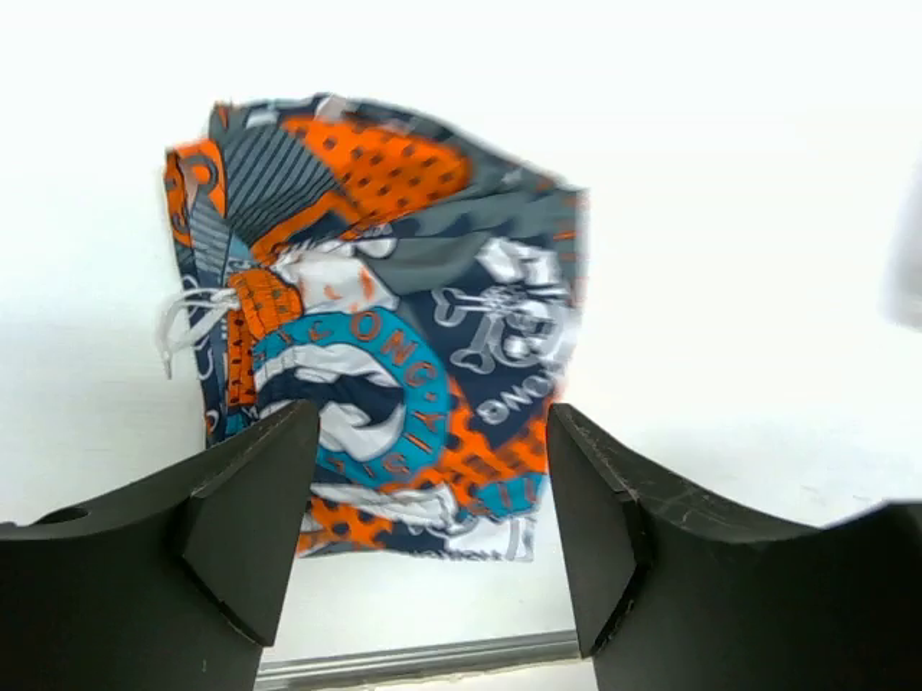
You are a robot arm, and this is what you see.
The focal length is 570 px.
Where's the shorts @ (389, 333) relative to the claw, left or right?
Left.

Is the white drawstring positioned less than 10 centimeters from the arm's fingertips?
No.

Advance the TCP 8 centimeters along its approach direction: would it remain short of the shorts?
Yes.

